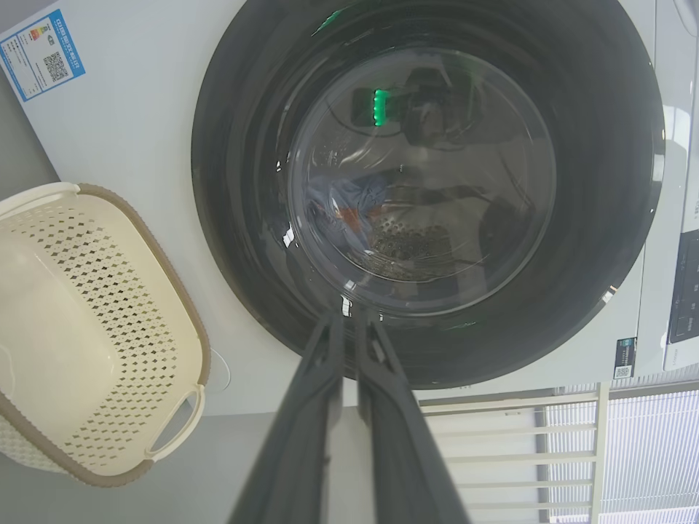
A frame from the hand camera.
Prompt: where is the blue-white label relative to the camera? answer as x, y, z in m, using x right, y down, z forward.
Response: (-0.379, -0.261, 0.387)

